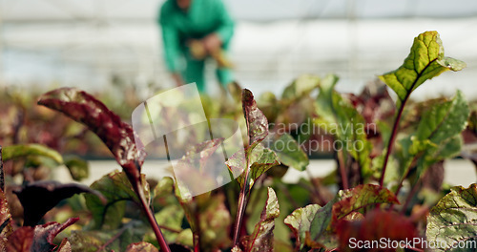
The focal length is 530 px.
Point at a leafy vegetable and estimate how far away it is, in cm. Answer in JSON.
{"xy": [99, 125], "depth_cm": 38.0}
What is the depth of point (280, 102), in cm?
69.4
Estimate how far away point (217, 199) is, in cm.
62.0
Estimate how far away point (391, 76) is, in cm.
46.4
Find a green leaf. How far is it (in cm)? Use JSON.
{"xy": [342, 124], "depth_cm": 54.6}
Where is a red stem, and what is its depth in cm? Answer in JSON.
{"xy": [392, 138], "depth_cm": 50.0}
